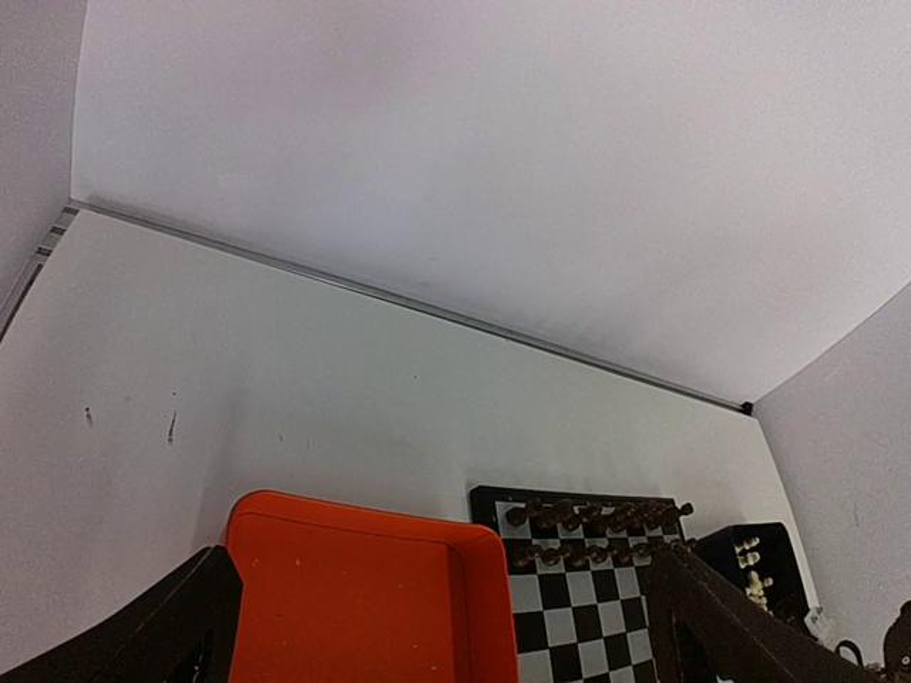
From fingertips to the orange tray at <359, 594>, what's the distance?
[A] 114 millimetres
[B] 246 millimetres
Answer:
B
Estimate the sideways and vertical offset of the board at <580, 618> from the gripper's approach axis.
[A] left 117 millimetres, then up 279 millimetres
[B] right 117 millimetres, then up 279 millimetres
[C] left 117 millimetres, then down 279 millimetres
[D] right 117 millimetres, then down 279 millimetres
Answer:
D
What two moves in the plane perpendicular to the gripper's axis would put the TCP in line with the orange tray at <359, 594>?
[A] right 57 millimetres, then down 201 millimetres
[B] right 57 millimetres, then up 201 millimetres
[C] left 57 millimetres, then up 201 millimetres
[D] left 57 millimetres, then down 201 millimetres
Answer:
D
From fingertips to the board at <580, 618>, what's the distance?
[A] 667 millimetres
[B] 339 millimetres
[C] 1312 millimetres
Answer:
B
